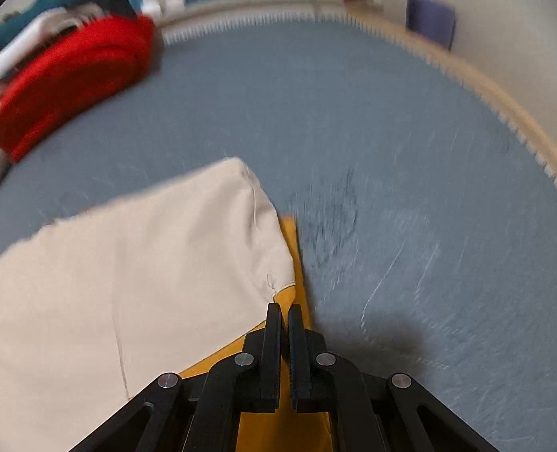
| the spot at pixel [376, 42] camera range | 55.6 cm |
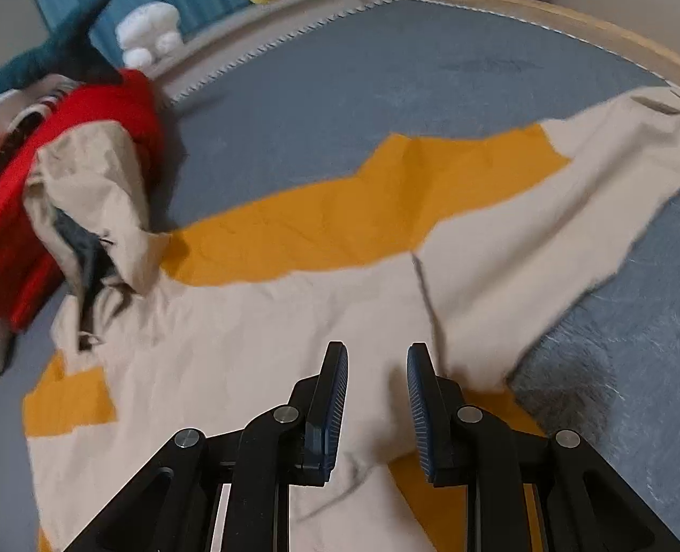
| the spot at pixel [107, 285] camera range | 34.9 cm |
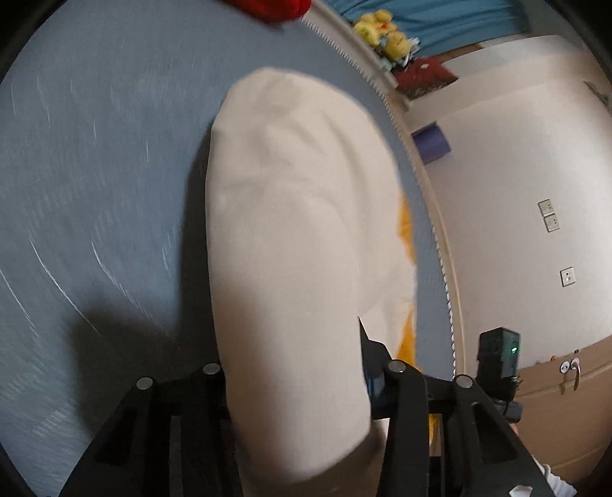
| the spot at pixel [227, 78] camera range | 20.8 cm |
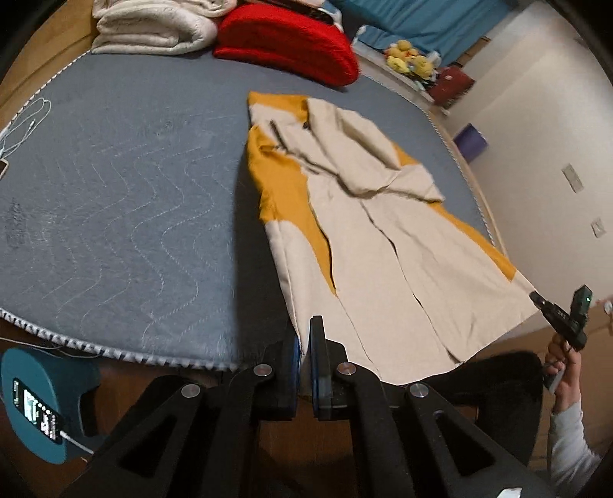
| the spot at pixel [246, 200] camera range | 37.2 cm |
